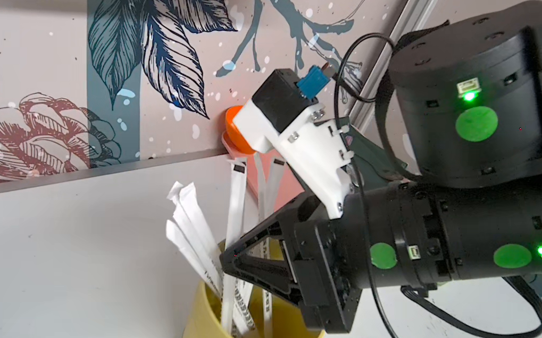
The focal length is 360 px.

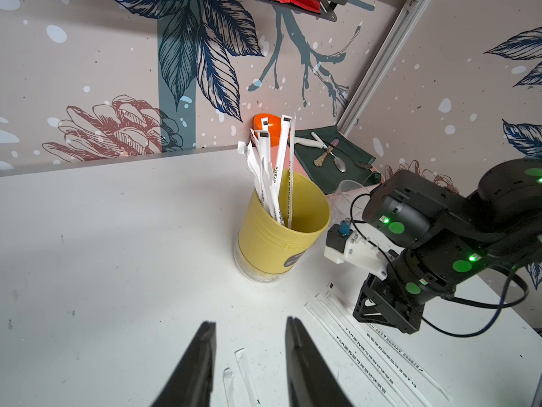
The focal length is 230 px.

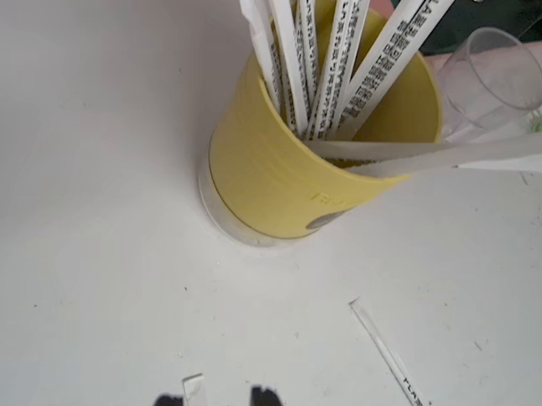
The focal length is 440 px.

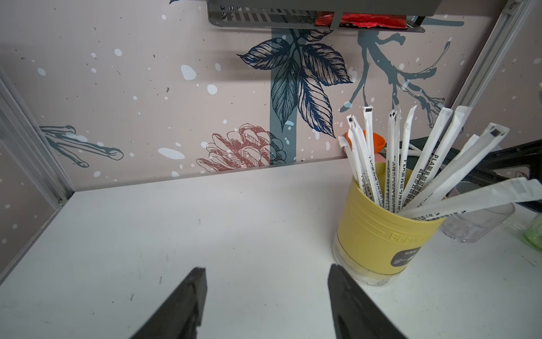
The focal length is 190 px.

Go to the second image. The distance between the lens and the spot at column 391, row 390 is 37.0 cm.
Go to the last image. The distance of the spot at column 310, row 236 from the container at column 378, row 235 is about 15.5 cm.
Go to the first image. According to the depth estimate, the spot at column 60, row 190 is 49.8 cm from the camera.
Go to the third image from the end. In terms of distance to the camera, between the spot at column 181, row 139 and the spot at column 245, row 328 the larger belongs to the spot at column 181, row 139.
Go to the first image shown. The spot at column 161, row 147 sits 66.0 cm from the camera.
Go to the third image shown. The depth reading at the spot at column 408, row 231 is 42.8 cm.
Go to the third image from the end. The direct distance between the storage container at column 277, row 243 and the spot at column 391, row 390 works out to 28.3 cm.
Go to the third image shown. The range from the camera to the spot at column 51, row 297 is 29.5 cm.
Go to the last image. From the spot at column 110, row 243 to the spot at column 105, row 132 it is 25.2 cm.
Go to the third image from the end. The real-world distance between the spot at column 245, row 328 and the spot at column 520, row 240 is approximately 31.9 cm.
